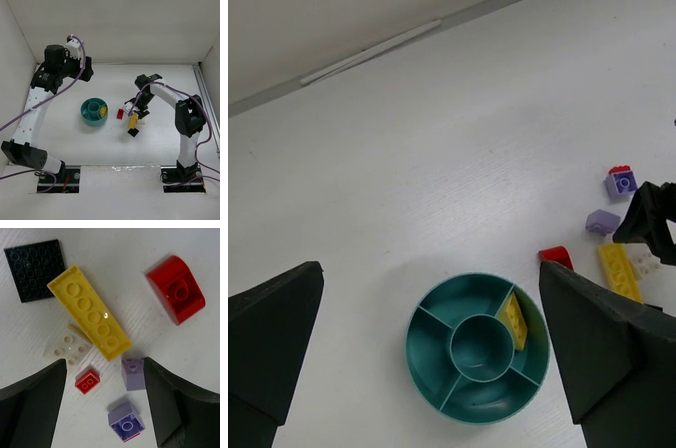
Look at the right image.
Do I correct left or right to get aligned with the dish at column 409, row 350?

Left

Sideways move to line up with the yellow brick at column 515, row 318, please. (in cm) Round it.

Right by 9 centimeters

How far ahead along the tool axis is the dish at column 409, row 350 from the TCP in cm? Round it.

6 centimeters

